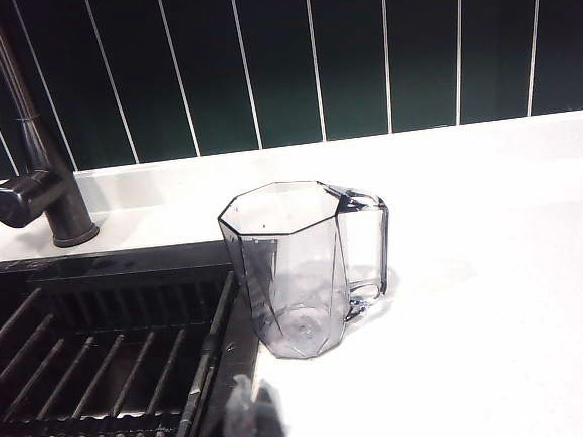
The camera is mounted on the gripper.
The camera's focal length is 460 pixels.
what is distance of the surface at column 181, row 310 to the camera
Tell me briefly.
Around 17.9 inches.
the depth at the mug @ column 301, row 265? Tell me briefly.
Roughly 10.6 inches.
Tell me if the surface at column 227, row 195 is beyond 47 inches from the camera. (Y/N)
N
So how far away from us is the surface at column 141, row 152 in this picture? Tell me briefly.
Looks like 22.2 inches.
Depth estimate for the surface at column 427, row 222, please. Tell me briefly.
Roughly 17.8 inches.
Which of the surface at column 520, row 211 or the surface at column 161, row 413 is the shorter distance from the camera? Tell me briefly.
The surface at column 161, row 413 is in front.
